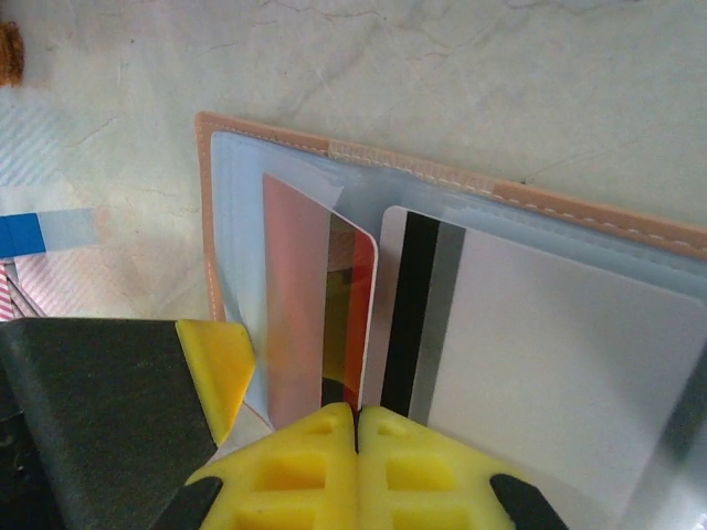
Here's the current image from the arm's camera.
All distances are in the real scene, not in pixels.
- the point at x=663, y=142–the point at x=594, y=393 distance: 1.6 inches
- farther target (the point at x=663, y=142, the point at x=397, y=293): the point at x=397, y=293
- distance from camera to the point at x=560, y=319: 2.8 inches
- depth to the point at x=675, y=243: 2.4 inches
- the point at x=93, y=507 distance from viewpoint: 3.6 inches
